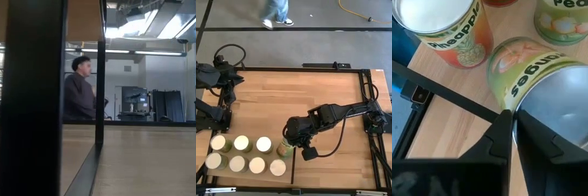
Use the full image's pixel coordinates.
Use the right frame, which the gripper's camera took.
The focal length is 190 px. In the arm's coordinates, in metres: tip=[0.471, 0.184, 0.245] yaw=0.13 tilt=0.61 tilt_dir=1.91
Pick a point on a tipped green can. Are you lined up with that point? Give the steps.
Tipped green can: pixel (553, 84)
Where the gripper would land if lowered straight down: (519, 131)
Error right in the image ≈ 0.026 m
Error up in the image ≈ 0.023 m
Image right, in the arm's axes = (cos(yaw), sin(yaw)) = (cos(0.13), sin(0.13)) = (0.992, 0.130)
Image up, in the arm's axes = (-sin(yaw), cos(yaw)) = (-0.130, 0.992)
Move = error right * image right + error up * image up = 0.026 * (0.992, 0.130) + 0.023 * (-0.130, 0.992) = (0.023, 0.026) m
Target = tip + move = (0.471, 0.184) + (0.023, 0.026) = (0.494, 0.210) m
Length of the move = sqrt(0.023^2 + 0.026^2) = 0.035 m
Lined up (within 0.02 m)? 0.035 >= 0.02, so no
